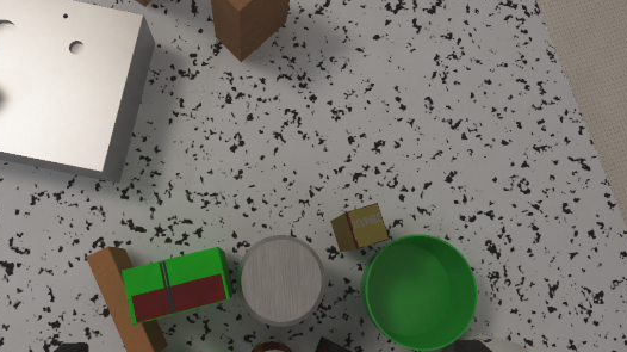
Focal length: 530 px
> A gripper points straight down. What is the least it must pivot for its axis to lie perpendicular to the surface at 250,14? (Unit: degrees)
90
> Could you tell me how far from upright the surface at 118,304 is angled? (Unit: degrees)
90
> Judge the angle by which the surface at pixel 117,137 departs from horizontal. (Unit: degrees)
89
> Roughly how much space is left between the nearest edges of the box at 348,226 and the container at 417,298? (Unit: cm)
0.8
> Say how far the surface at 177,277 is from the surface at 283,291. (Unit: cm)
8.7
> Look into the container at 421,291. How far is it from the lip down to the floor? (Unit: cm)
4.9
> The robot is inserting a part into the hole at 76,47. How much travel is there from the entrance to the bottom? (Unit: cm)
0.6
